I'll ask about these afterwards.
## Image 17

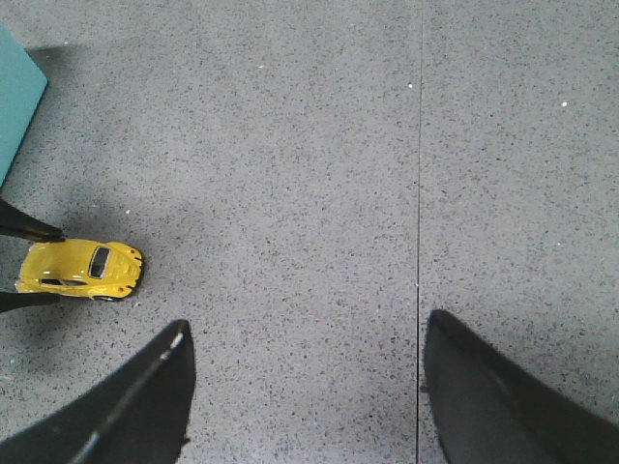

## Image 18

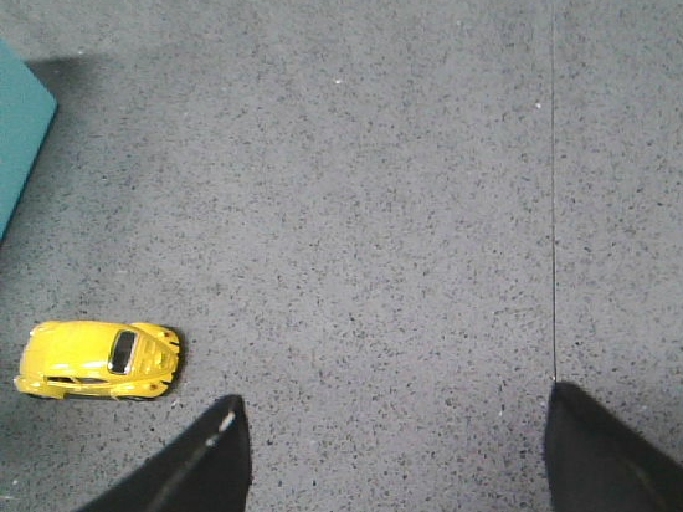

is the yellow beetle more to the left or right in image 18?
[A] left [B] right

A

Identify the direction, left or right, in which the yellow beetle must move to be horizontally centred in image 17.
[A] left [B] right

B

